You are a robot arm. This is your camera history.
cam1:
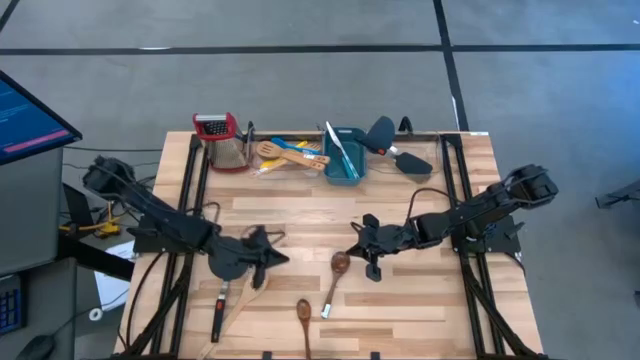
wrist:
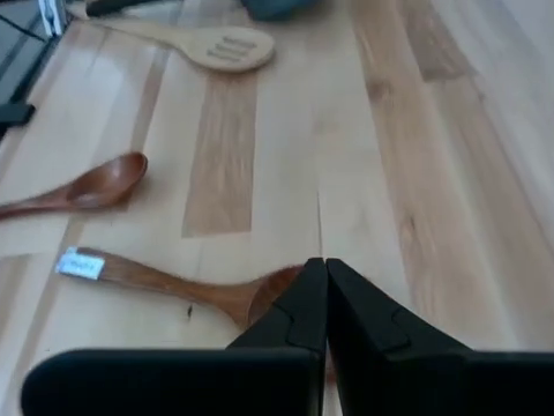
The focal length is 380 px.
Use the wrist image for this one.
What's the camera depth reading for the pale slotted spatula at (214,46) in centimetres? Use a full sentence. Along the camera's viewing axis, the pale slotted spatula at (214,46) is 35.4 cm out.
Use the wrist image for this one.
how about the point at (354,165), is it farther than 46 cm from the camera nope
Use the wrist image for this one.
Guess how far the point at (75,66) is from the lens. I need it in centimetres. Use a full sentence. From where the picture was taken, the point at (75,66) is about 38.8 cm away.
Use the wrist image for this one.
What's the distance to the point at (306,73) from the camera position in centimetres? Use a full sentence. The point at (306,73) sits 31.4 cm from the camera.
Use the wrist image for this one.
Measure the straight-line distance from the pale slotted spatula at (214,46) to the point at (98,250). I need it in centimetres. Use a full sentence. The 3D distance between the pale slotted spatula at (214,46) and the point at (98,250) comes to 21.9 cm.
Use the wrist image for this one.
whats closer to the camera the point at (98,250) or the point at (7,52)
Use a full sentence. Out of the point at (98,250) and the point at (7,52), closest to the camera is the point at (98,250).
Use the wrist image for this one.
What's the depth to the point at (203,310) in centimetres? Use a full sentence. The camera sees the point at (203,310) at a depth of 21.0 cm.
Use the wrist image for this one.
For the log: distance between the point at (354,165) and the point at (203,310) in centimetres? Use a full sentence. distance from the point at (354,165) to the point at (203,310) is roughly 13.1 cm
